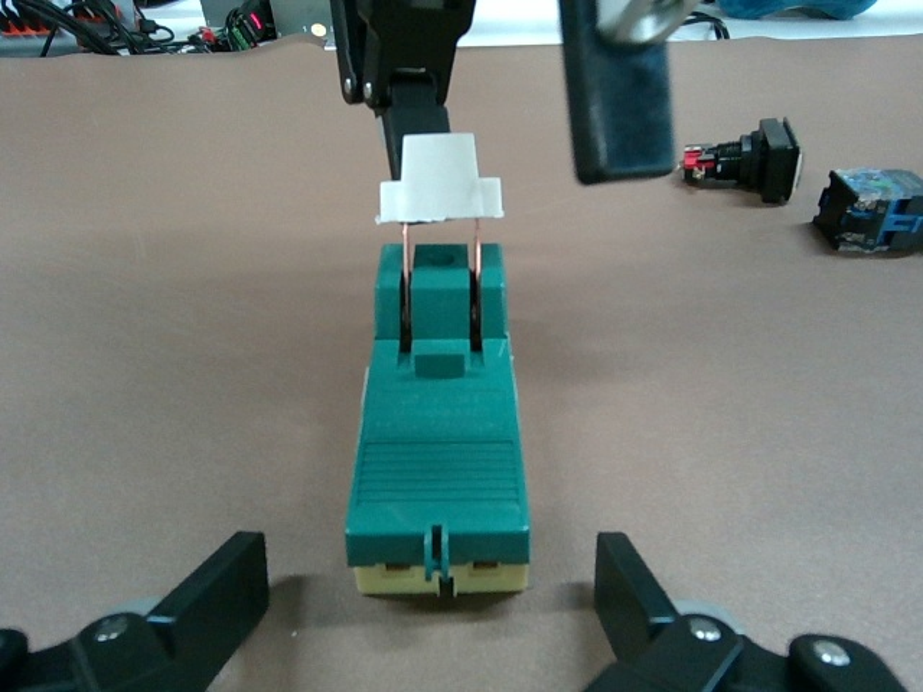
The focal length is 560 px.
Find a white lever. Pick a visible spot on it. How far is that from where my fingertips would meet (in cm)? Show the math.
Where the fingertips would meet: at (430, 563), depth ≈ 16.4 cm
White lever: at (440, 179), depth ≈ 17.2 cm
Forward = object depth - fingertip depth = 17.2 - 16.4 = 0.8 cm
Right of the fingertips ≈ 0.3 cm
Down from the fingertips ≈ -11.5 cm
Straight-line distance = √(forward² + right² + down²) = √(0.8² + 0.3² + (-11.5)²) = 11.5 cm
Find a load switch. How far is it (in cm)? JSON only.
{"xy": [440, 449], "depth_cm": 14.4}
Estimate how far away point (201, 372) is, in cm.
21.2
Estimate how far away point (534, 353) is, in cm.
21.9
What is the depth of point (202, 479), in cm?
17.4
